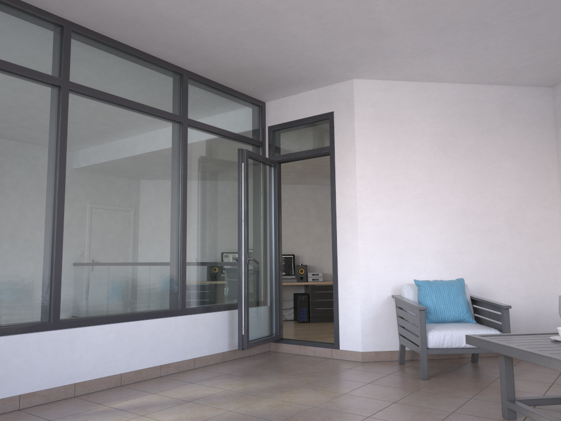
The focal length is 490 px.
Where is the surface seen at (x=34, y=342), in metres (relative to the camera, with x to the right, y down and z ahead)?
(-1.72, 0.93, 3.41)

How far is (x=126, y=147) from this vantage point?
4.23 meters

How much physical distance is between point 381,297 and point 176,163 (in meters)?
2.43

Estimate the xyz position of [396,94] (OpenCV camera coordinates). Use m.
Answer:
(1.24, -1.24, 5.17)

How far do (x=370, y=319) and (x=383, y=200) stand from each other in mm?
1213

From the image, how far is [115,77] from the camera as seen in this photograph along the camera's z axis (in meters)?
4.19

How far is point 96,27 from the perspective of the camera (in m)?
3.97

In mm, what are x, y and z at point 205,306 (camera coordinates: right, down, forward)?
(-741, 952, 4812)

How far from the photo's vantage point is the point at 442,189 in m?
5.11

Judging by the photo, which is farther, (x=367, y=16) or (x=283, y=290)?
(x=283, y=290)

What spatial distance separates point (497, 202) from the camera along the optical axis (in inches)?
204

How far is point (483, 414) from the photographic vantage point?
3.08m

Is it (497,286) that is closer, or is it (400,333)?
(400,333)

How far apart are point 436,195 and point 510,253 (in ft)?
3.31

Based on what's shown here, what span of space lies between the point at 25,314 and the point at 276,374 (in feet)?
6.84

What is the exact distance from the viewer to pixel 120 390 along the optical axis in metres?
3.78

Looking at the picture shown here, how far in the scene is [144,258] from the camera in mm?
4285

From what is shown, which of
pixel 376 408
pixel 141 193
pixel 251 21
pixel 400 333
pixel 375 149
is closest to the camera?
pixel 376 408

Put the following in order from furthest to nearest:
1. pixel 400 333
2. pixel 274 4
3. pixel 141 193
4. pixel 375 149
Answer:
pixel 375 149 → pixel 400 333 → pixel 141 193 → pixel 274 4

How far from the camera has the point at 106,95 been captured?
407 cm

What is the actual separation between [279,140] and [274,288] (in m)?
1.72

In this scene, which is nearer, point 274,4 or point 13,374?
point 13,374

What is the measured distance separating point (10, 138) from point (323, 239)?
705 cm
